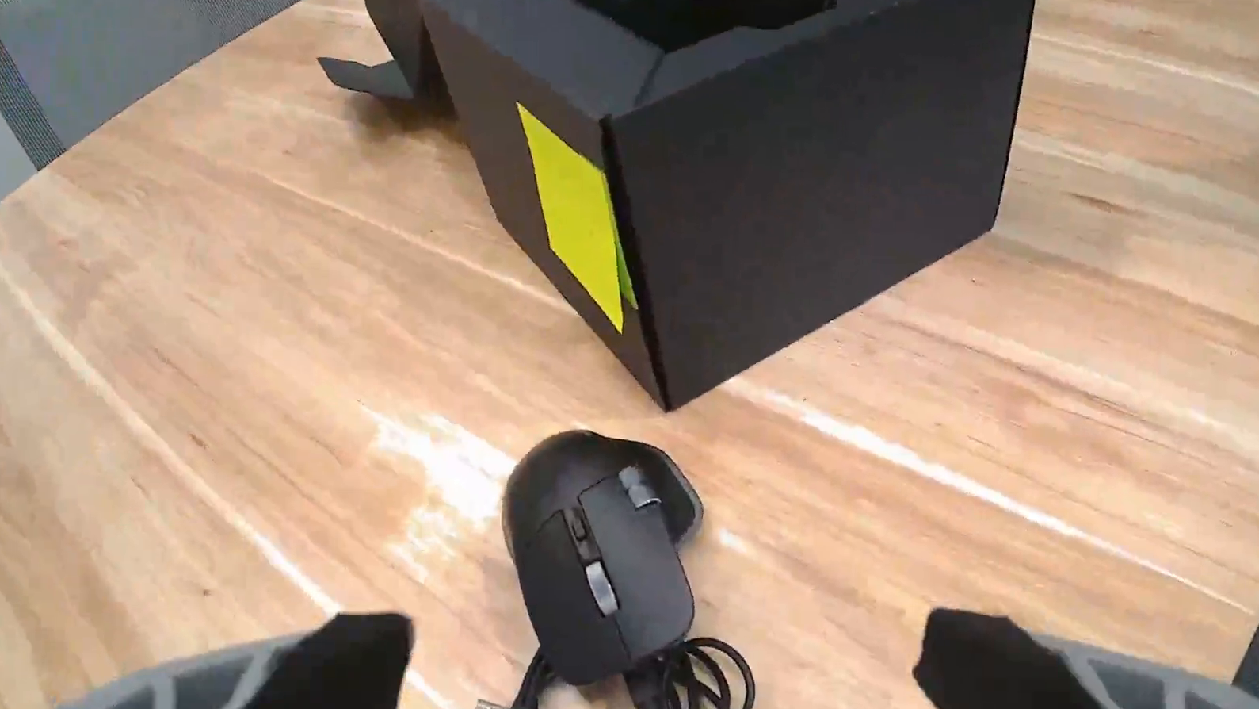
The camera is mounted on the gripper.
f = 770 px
the mouse measured width	79 mm.
the yellow sticky note at (589, 197) camera distance	300 mm.
